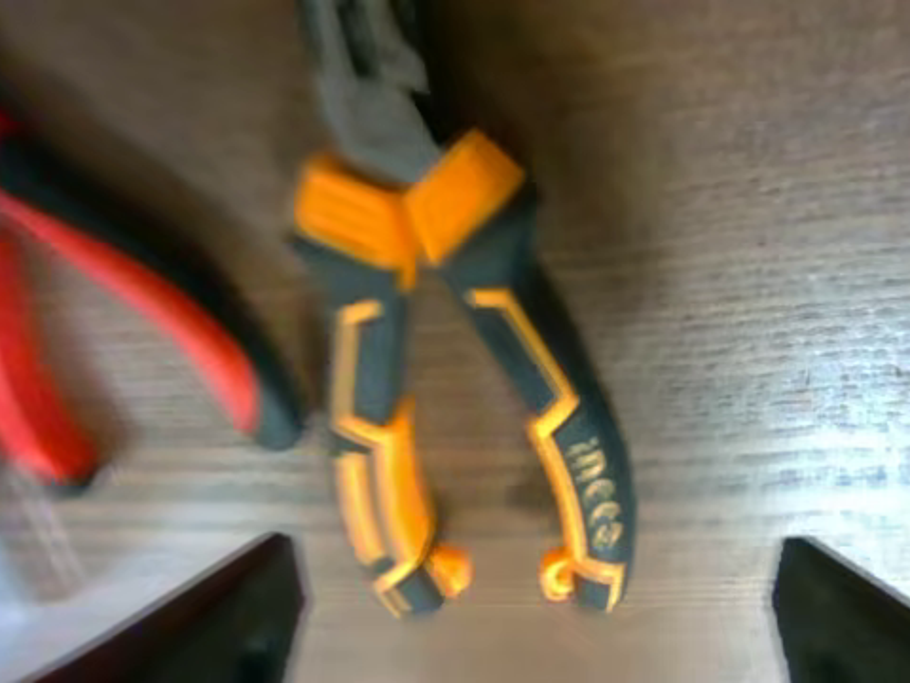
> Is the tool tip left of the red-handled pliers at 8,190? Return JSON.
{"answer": false}
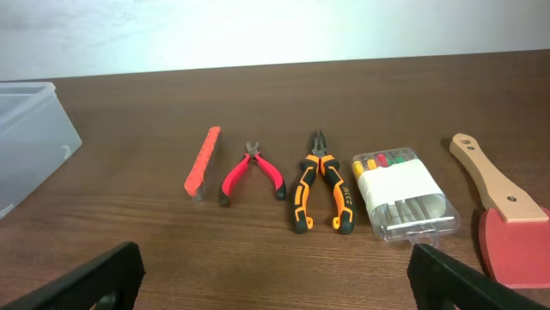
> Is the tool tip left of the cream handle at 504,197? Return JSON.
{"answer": true}
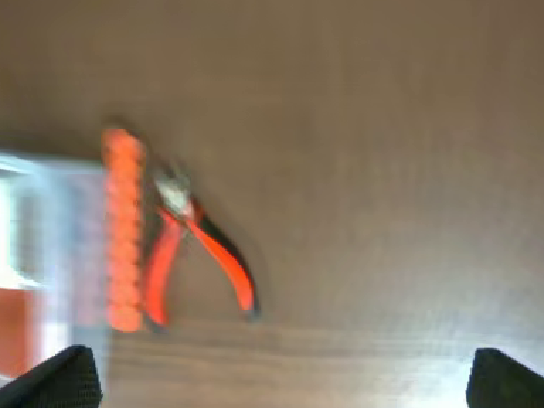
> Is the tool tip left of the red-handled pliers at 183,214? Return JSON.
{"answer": false}
